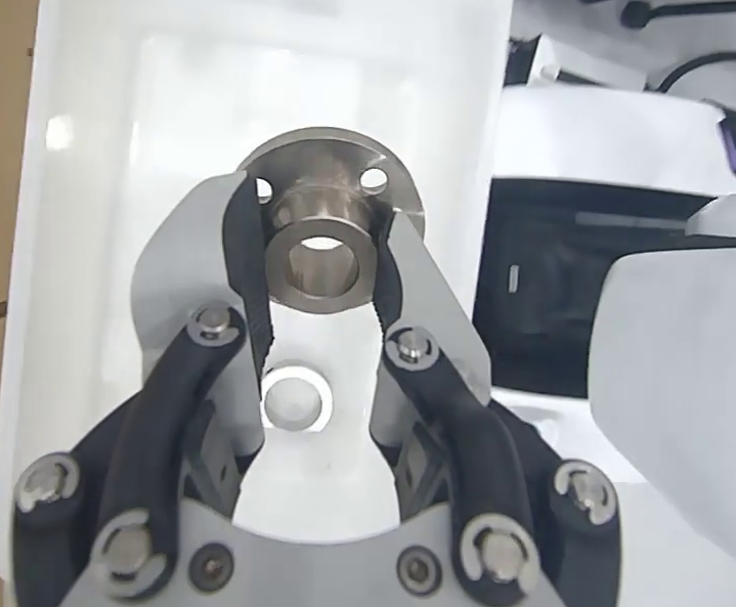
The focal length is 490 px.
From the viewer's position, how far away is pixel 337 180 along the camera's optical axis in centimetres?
12.5

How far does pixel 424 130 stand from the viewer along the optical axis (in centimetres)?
30.2

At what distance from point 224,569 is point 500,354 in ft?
2.454

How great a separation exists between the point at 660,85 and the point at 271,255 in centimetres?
120.1

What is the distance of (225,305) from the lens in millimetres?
86

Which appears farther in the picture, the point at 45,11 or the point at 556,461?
the point at 45,11

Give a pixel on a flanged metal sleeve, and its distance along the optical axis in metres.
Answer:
[303,288], 0.132 metres

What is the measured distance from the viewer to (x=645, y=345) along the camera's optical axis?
13.30 inches

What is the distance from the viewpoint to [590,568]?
0.242 ft

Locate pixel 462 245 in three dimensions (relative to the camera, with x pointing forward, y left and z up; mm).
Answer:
(306, -58, 36)

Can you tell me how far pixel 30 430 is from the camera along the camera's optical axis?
30.0 centimetres

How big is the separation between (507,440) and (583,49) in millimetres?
1133

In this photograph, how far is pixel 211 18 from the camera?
26.7 cm

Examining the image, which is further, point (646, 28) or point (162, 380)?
point (646, 28)

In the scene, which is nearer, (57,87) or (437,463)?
(437,463)

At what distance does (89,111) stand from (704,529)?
17.57 inches

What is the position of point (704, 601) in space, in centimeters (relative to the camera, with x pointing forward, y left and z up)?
(139.1, -86.5, -76.5)

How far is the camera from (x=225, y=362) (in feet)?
0.272
